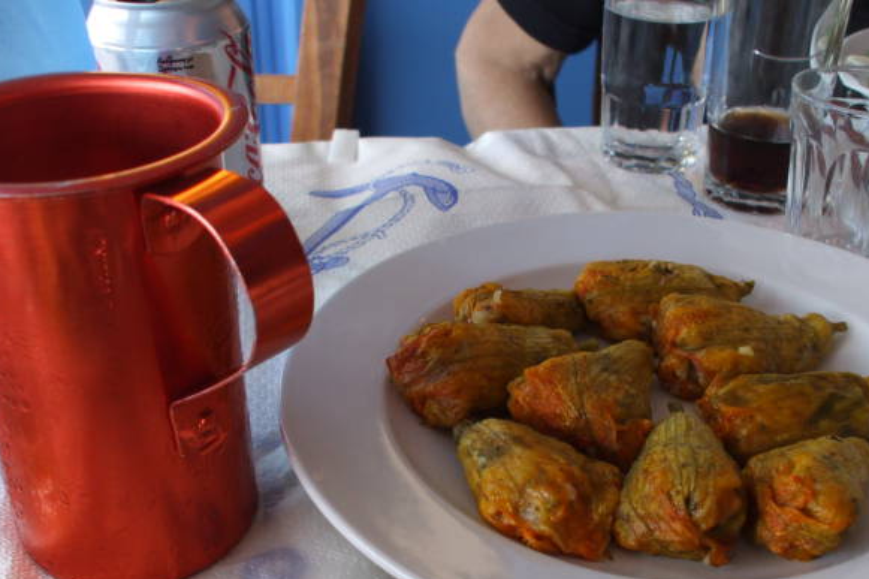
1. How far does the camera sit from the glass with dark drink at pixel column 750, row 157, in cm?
Maybe 74.6 cm.
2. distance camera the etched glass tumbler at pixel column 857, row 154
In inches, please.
Somewhere near 27.3 in.
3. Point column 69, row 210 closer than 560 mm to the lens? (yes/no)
yes
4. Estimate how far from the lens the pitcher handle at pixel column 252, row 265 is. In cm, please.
Close to 44.4 cm.
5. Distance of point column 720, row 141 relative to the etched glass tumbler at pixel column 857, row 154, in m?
Estimated: 0.083 m.
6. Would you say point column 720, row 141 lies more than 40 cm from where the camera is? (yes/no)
yes
